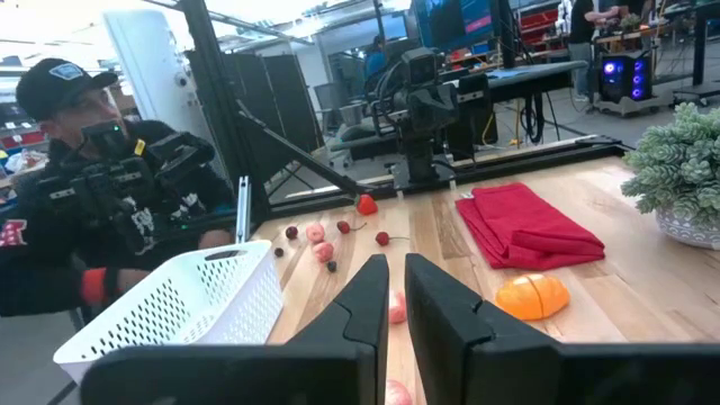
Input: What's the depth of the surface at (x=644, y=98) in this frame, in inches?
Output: 157.6 inches.
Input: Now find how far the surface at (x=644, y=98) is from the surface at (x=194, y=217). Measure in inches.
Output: 191.8 inches.
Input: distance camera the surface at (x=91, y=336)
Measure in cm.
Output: 34.7 centimetres.
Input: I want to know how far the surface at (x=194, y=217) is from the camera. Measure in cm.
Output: 88.4 centimetres.
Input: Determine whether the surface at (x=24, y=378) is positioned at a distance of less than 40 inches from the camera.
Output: No.
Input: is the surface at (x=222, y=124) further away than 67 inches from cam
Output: No.
